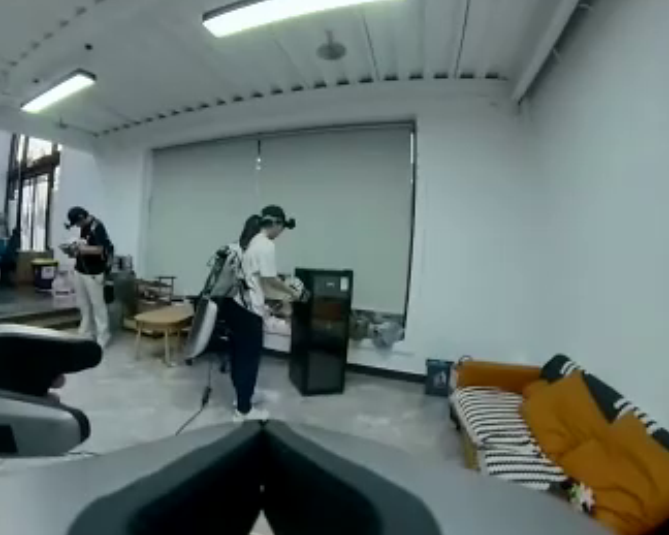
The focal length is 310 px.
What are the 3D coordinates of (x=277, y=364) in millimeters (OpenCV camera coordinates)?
(-591, 1058, 3248)

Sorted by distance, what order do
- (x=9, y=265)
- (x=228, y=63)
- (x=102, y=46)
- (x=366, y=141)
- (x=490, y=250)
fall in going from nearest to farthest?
(x=102, y=46)
(x=228, y=63)
(x=490, y=250)
(x=366, y=141)
(x=9, y=265)

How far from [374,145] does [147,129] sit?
3.166 metres

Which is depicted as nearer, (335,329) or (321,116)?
(335,329)

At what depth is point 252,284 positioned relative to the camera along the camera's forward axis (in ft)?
6.572

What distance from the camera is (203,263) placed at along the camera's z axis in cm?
379.1

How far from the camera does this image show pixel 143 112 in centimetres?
334.4

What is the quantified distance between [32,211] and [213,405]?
562.2cm

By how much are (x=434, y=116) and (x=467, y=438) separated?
2.851 m

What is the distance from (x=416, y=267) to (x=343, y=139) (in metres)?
1.603

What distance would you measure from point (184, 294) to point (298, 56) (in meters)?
3.176

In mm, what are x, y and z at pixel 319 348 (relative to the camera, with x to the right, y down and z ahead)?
(-119, 678, 2587)

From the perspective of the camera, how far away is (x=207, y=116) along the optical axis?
349.3 centimetres

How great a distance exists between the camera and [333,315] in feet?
8.568

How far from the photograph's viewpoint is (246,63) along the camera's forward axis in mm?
2570

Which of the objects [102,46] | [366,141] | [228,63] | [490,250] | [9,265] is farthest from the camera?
[9,265]

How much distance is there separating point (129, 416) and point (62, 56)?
3219mm

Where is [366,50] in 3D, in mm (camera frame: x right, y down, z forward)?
(350, -1888, 2464)

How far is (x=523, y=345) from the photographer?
288.7 centimetres

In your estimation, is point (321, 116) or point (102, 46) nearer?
point (102, 46)

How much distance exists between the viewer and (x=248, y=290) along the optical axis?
1.993 metres

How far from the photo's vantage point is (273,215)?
2.237 m
